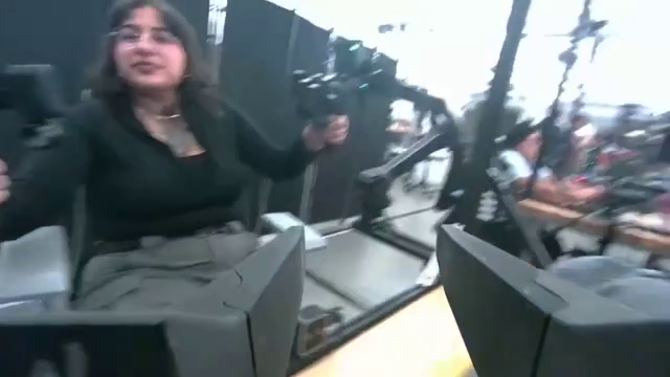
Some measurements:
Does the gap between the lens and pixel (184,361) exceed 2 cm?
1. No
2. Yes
2.
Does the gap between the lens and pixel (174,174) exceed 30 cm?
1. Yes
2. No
1.
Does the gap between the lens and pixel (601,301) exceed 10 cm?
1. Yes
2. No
2.
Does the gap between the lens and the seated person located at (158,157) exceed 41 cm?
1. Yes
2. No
1.
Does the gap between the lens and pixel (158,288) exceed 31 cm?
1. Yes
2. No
1.
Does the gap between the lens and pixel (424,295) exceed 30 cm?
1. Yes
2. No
1.
